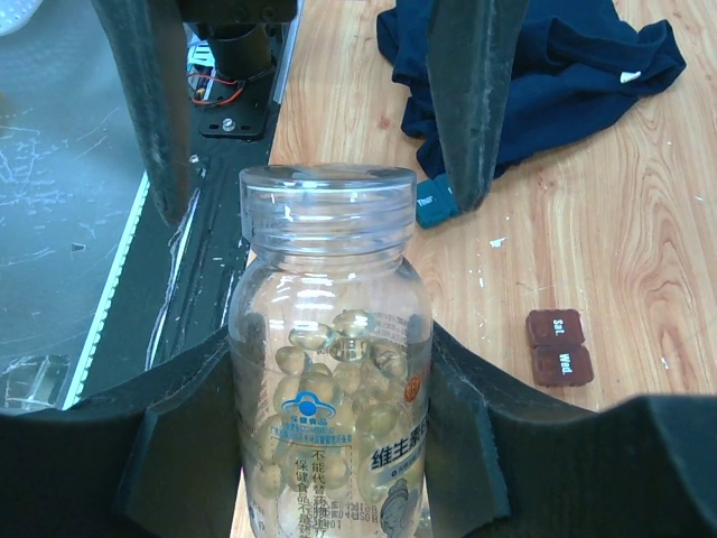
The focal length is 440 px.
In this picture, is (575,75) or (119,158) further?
(119,158)

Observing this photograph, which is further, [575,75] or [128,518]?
[575,75]

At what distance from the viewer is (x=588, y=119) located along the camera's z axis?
41.3cm

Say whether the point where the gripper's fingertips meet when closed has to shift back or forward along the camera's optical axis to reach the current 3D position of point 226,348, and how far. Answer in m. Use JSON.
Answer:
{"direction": "back", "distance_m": 0.039}

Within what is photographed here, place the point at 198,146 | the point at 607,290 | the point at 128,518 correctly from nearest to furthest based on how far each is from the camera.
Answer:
the point at 128,518 < the point at 607,290 < the point at 198,146

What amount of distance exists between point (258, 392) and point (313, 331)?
0.069ft

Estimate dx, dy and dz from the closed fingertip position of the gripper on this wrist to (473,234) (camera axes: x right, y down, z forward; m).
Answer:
(0.114, -0.048, 0.248)

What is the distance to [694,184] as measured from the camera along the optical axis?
0.402m

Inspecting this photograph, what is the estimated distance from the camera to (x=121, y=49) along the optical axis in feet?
0.306

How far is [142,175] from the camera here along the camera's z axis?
448mm

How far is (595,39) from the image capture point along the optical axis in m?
0.383

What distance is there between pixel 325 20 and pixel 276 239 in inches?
21.08

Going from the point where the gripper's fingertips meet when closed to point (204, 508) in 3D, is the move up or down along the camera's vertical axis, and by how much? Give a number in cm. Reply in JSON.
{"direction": "down", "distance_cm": 3.2}

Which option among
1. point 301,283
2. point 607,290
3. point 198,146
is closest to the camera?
point 301,283

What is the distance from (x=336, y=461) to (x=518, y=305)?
1.011ft

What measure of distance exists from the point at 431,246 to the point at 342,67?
0.245 meters

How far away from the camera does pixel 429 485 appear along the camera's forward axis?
11.2 cm

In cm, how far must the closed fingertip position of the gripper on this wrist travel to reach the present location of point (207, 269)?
28.4

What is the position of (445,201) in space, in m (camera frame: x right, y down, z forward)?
(0.080, -0.058, 0.387)

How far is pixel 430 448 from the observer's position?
0.359 ft

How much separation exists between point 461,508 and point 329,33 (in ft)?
1.801

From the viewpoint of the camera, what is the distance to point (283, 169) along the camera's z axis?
3.72 inches

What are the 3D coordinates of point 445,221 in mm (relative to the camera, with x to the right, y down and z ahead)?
(81, -40, 392)

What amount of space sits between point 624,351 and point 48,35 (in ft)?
2.401

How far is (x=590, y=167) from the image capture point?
41.7 centimetres

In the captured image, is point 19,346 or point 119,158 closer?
point 19,346

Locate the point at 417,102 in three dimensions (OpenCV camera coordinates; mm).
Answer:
(62, -164, 436)
